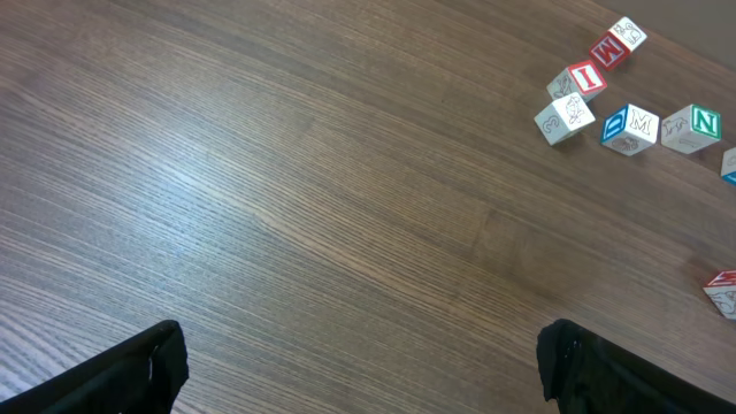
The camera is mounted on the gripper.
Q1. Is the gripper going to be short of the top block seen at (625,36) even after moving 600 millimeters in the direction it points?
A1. No.

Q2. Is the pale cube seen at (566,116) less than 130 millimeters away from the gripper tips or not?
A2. No.

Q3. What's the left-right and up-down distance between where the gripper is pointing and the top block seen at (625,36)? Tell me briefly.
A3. 242 millimeters right and 65 millimeters up.

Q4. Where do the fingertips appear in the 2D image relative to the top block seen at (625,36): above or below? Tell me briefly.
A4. The fingertips appear below the top block seen at (625,36) in the 2D image.

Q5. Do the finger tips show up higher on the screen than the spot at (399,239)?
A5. No.

